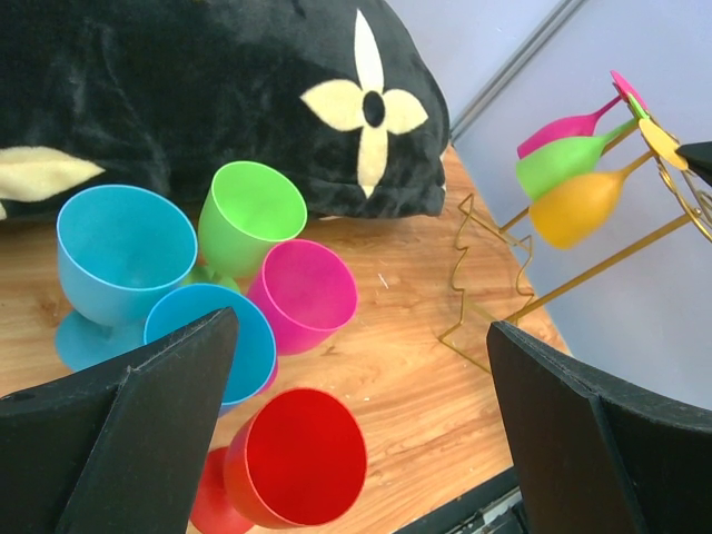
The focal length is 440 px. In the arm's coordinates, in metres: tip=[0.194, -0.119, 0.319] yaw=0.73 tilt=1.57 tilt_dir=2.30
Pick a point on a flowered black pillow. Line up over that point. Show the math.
Flowered black pillow: pixel (147, 94)
Going straight down, the gripper lands at: (169, 499)
Offset right in the picture ≈ -0.129 m
Offset up in the picture ≈ 0.241 m
Picture right, in the arm's axes = (cos(yaw), sin(yaw)) = (cos(0.73), sin(0.73)) = (0.745, 0.667)
Picture up, in the arm's axes = (-sin(yaw), cos(yaw)) = (-0.667, 0.745)
Move = offset right × picture right + offset up × picture up = -0.129 × (0.745, 0.667) + 0.241 × (-0.667, 0.745) = (-0.257, 0.094) m
Goal = tip + move = (0.194, -0.119) + (-0.257, 0.094) = (-0.063, -0.025) m
Distance to move = √((-0.257)² + 0.094²) = 0.274 m
Already lined up (within 0.02 m)? 0.274 ≥ 0.02, so no
